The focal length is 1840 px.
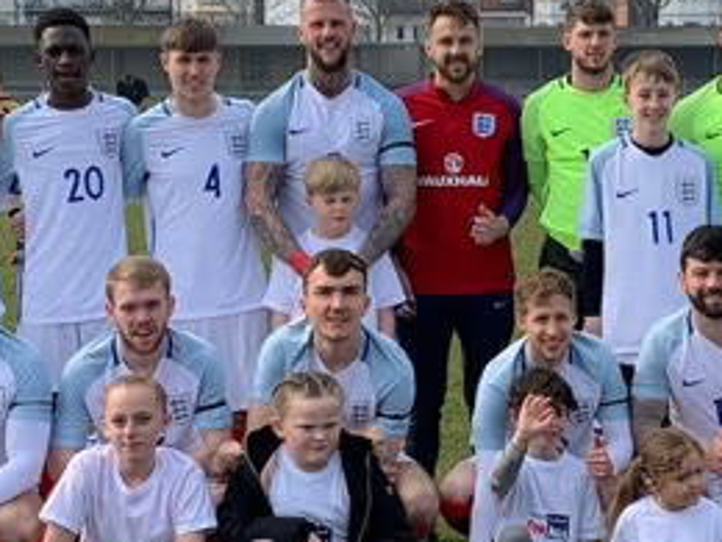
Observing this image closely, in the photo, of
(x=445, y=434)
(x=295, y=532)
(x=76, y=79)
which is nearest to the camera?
(x=295, y=532)

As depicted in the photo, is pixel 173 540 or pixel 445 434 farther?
pixel 445 434

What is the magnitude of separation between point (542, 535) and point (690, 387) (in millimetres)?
739

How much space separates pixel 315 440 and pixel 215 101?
1929 mm

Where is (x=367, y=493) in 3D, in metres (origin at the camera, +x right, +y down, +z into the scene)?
(0.02, 0.66, 5.52)

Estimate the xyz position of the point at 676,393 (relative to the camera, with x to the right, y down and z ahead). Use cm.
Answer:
(105, 41, 604)

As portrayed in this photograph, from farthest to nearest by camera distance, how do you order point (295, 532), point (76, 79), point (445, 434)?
point (445, 434)
point (76, 79)
point (295, 532)

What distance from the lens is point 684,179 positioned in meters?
6.44

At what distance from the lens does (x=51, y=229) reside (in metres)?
6.90

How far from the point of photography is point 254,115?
275 inches

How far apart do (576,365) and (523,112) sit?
153cm

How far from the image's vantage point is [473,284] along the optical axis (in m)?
6.95

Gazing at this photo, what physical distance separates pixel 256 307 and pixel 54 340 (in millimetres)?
734

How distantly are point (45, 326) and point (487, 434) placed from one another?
6.27ft

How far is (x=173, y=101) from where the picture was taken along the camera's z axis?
6900 mm

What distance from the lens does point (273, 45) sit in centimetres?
5909

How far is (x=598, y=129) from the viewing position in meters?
6.90

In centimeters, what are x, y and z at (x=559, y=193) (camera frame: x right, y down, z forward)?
(76, -30, 705)

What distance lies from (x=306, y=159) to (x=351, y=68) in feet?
1.27

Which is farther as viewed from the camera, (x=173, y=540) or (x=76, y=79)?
(x=76, y=79)

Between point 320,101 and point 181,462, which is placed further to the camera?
point 320,101

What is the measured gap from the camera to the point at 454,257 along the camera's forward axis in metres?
6.98

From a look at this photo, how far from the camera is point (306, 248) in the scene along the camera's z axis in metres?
6.74
